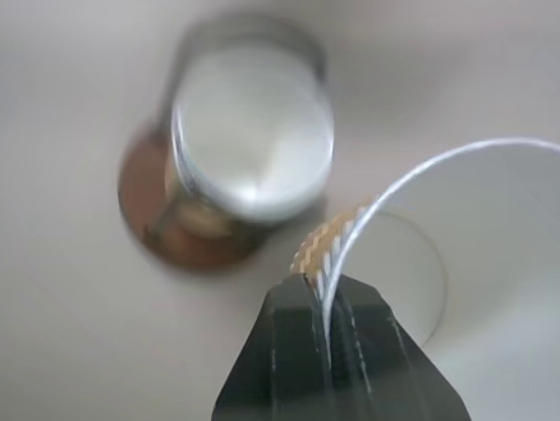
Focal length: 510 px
The nearer to the camera, of the surface at [379, 311] and the surface at [74, 128], is the surface at [379, 311].
